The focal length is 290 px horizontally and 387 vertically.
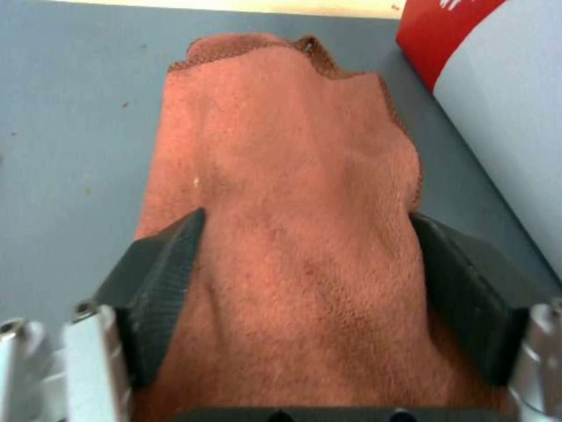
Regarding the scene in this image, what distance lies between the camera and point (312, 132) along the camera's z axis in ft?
0.521

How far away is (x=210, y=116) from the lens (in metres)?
0.165

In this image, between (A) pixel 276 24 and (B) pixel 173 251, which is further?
(A) pixel 276 24

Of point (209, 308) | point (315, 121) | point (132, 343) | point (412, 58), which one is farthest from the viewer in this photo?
point (412, 58)

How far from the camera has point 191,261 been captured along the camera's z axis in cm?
11.7

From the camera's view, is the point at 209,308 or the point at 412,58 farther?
the point at 412,58

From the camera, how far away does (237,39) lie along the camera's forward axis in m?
0.210

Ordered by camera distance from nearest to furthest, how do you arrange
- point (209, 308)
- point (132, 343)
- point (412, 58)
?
1. point (132, 343)
2. point (209, 308)
3. point (412, 58)

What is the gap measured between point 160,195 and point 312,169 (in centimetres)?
7.5

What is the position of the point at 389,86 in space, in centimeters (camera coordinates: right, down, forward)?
(8.6, -7.6, 22.8)

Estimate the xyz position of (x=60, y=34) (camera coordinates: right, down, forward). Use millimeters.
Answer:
(-178, -108, 229)

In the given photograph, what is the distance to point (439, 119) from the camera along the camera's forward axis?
0.206 m

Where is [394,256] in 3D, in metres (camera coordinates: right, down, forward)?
(0.044, 0.013, 0.112)

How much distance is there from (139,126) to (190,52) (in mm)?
59

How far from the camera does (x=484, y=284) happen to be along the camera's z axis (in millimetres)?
86

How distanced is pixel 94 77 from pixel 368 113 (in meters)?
0.194

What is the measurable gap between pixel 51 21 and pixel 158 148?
0.572ft

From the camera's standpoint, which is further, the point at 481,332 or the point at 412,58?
the point at 412,58

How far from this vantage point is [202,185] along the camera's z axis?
141 millimetres

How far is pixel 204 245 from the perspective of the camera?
122 mm

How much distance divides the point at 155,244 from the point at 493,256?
117mm

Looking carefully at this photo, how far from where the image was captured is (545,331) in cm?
7.0

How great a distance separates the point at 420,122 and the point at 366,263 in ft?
0.429
